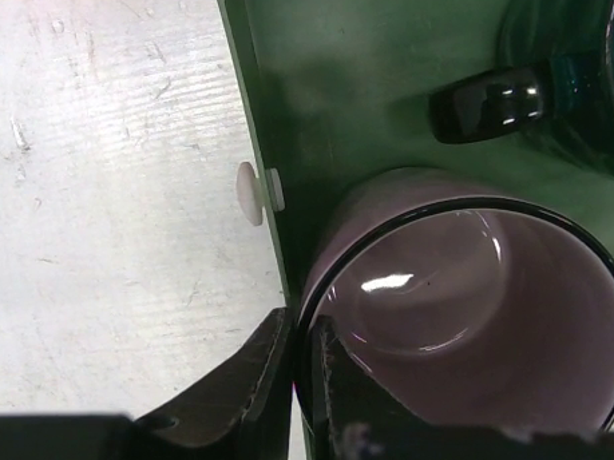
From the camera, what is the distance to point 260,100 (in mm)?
194

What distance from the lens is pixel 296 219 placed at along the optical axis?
21.2 cm

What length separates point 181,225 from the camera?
0.707ft

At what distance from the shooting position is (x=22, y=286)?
0.731ft

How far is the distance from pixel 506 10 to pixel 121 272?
18.0cm

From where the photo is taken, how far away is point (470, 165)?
206mm

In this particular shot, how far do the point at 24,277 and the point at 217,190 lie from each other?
9.1 cm

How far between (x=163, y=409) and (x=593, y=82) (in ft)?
0.377

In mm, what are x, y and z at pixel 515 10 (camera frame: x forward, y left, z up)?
(179, -70, 74)

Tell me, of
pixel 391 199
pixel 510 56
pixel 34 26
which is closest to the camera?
pixel 391 199

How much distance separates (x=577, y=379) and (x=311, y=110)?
130 mm

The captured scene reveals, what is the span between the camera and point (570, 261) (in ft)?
0.469

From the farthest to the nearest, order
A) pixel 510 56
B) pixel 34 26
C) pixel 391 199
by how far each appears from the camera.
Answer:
pixel 34 26, pixel 510 56, pixel 391 199

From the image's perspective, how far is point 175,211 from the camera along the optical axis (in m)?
0.214

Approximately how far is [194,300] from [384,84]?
11.6 centimetres

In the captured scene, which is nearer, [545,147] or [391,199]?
[391,199]

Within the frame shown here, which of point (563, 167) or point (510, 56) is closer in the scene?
point (510, 56)

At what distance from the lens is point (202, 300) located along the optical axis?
0.731 ft

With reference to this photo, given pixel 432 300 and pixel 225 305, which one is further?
pixel 225 305

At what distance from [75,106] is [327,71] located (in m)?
0.097

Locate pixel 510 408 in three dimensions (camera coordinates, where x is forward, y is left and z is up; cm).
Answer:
(16.1, -6.5, -5.7)

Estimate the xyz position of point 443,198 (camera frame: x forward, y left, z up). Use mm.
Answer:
(131, -34, 8)

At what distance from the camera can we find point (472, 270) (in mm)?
189
